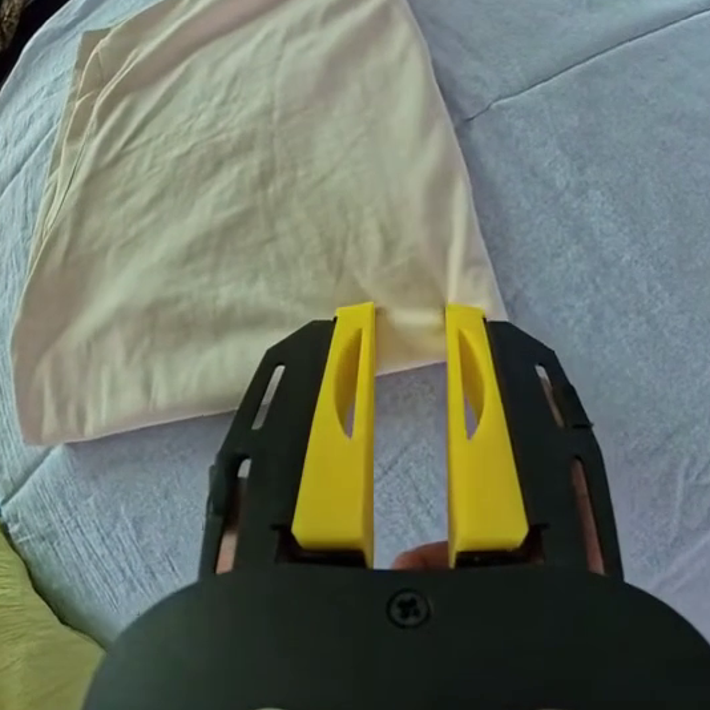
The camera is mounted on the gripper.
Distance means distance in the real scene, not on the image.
**Question:** Between the spot at pixel (701,290) and the spot at pixel (194,224), what's the distance?
**Answer:** approximately 291 mm

**Question:** Would you say the spot at pixel (454,111) lies more than 80 mm from where the camera is? (yes/no)
**Answer:** yes

**Question:** Please report the distance between the lens and the spot at pixel (194,224).
**Answer:** approximately 190 mm

